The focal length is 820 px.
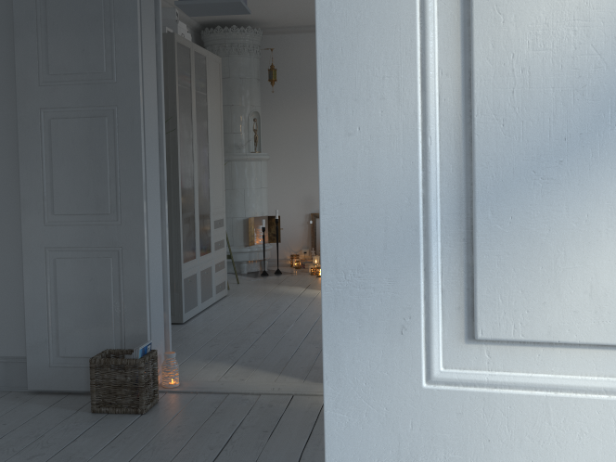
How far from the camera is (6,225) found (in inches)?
171

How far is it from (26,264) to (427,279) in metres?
3.66

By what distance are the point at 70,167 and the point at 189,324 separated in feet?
7.50

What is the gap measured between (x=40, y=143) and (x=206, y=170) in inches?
96.8

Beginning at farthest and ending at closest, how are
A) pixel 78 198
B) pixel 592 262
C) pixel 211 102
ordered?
pixel 211 102 > pixel 78 198 > pixel 592 262

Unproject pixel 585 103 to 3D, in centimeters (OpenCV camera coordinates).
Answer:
(30, -14, 89)

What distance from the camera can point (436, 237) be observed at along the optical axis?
955 mm

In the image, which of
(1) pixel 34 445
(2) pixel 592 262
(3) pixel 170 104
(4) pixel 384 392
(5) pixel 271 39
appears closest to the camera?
(2) pixel 592 262

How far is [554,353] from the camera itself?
0.93m

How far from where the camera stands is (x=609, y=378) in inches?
36.0

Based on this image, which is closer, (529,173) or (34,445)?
(529,173)

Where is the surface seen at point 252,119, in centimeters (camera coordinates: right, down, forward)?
(-63, -127, 932)

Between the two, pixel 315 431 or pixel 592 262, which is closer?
pixel 592 262

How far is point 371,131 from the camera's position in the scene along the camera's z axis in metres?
0.96

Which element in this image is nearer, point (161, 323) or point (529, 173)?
point (529, 173)

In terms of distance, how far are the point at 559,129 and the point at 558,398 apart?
30 cm

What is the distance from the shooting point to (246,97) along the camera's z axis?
9105 millimetres

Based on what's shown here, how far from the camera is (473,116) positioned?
0.93 m

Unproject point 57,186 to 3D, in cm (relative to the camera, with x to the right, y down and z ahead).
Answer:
(-129, -23, 420)

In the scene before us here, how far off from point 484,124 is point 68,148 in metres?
3.56

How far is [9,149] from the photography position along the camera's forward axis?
430 cm

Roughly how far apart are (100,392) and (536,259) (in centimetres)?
334

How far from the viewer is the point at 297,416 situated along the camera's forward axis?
3841 millimetres
